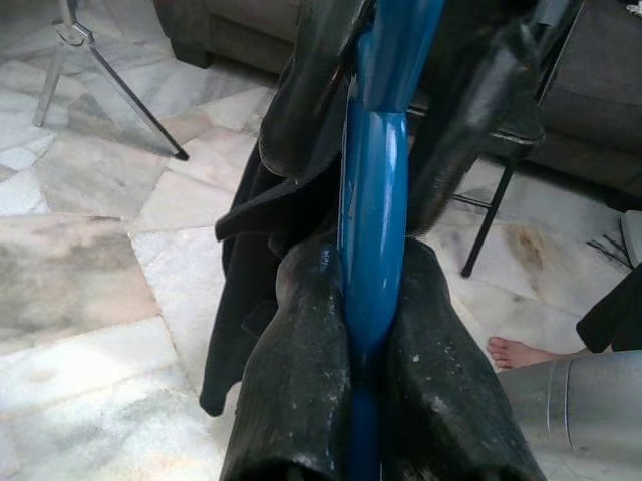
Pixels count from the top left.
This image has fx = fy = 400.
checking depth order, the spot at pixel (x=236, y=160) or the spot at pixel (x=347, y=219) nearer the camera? The spot at pixel (x=347, y=219).
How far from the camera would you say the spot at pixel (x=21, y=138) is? 1.054 metres.
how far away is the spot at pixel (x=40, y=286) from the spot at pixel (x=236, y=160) 0.557 metres.
